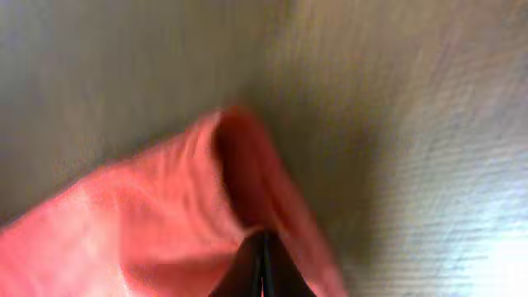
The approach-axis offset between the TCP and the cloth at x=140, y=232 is 23 millimetres.
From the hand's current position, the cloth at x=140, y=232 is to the left.
